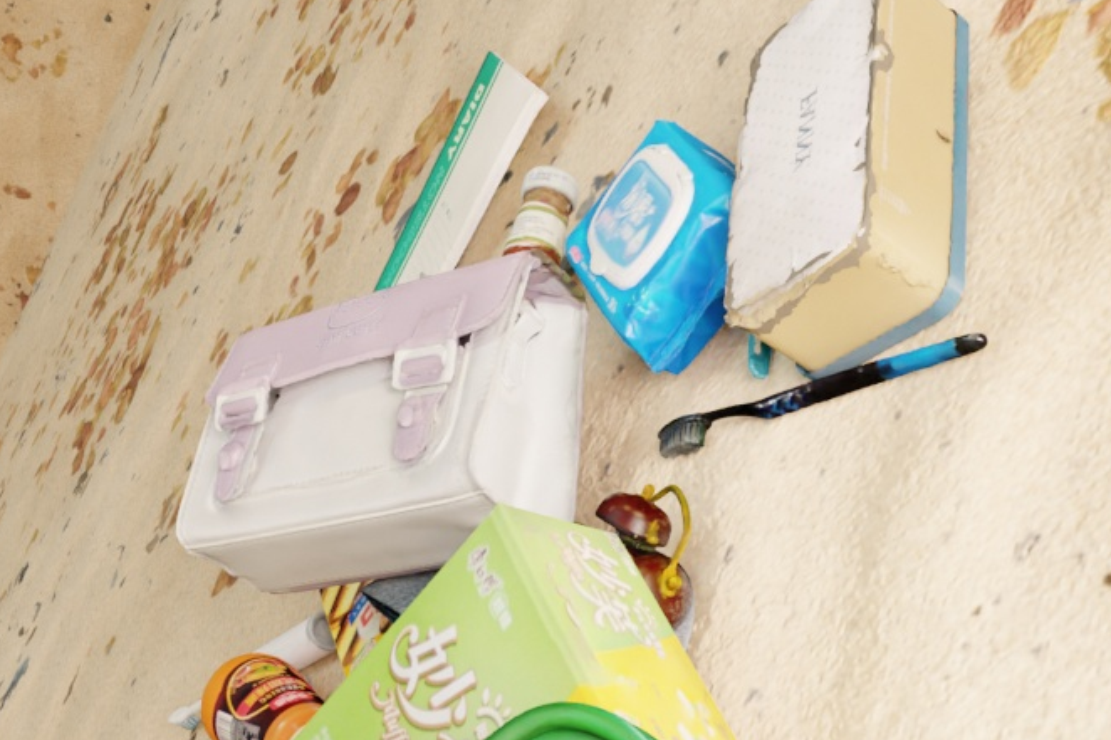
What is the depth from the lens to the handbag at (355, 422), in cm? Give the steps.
Edges: (179, 502), (581, 385)
True size across the view ≈ 21.1 cm
Apparent size = √((581 - 179)² + (502 - 385)²) = 419 px
Focal length ≈ 1540 px
Distance = focal length × true size / apparent size = 1540 × 21.1 / 419 = 77.6 cm
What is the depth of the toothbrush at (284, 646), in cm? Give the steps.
Edges: (167, 718), (330, 632)
True size across the view ≈ 12.3 cm
Apparent size = √((330 - 167)² + (718 - 632)²) = 184 px
Distance = focal length × true size / apparent size = 1540 × 12.3 / 184 = 102.9 cm
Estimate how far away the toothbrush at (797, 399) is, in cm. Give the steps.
Edges: (657, 448), (984, 334)
True size across the view ≈ 14.5 cm
Apparent size = √((984 - 657)² + (448 - 334)²) = 346 px
Distance = focal length × true size / apparent size = 1540 × 14.5 / 346 = 64.5 cm
